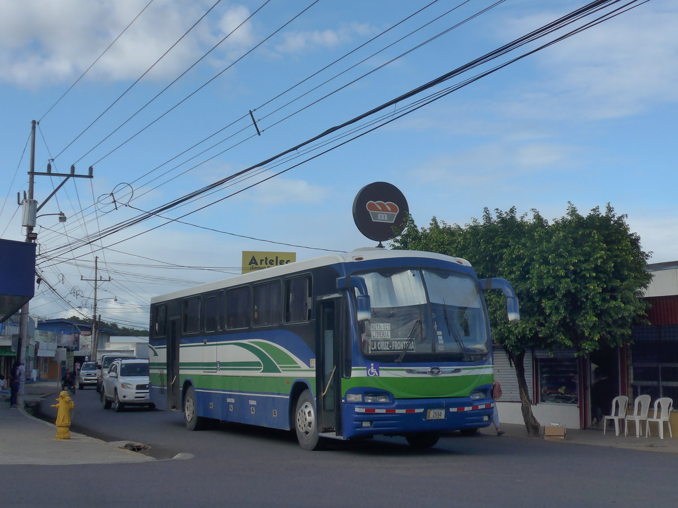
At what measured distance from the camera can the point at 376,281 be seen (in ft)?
42.5

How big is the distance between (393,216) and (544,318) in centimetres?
684

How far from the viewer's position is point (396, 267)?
13.1m

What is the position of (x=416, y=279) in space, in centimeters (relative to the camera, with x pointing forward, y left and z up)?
(1309, -130, -43)

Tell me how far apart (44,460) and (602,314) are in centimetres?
1246

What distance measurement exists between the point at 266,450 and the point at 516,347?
7534 mm

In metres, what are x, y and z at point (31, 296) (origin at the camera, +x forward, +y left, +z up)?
(19.84, 7.78, -1.07)

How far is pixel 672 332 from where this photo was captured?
19.7m

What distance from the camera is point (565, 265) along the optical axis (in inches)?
706

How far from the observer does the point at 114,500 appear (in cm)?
869

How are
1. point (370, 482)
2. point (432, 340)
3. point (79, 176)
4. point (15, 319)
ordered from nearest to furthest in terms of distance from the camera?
point (370, 482) < point (432, 340) < point (79, 176) < point (15, 319)

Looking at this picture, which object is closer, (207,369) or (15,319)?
(207,369)

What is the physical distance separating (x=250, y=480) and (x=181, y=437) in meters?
7.82

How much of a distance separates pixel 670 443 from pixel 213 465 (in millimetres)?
10927

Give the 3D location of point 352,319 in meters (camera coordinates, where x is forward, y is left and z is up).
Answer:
(12.77, -0.22, -1.07)

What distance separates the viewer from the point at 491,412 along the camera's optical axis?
13.4m

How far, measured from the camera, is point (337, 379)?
1309 centimetres

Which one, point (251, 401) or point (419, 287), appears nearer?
point (419, 287)

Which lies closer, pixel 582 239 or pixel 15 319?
pixel 582 239

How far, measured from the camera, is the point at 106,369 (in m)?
40.6

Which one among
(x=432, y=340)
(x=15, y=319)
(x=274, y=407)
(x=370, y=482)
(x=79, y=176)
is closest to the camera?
(x=370, y=482)

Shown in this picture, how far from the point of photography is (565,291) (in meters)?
17.8

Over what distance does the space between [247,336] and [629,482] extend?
8.38 metres
